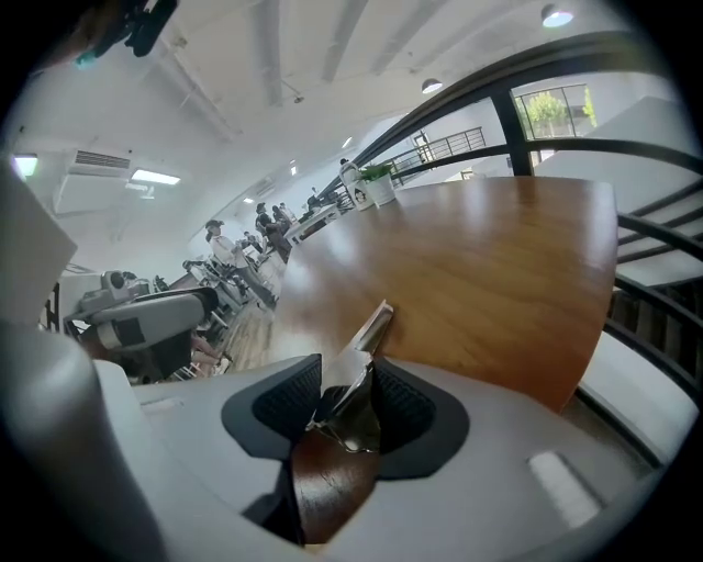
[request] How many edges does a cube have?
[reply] Twelve edges.
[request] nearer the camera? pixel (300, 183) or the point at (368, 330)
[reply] Between the point at (368, 330) and pixel (300, 183), the nearer to the camera turns out to be the point at (368, 330).
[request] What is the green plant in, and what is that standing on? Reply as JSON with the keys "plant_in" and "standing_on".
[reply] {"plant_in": "white pot", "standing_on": "wooden table"}
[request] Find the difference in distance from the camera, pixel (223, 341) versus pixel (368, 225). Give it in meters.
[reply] Along the optical axis, pixel (223, 341) is offset behind pixel (368, 225) by 1.881m.
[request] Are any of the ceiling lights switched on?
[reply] Yes, several are lit.
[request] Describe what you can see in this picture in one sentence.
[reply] A gripper holds a shiny metal object with a dark brown part beside a wooden table, in a bright white room with black railings and several people in the background.
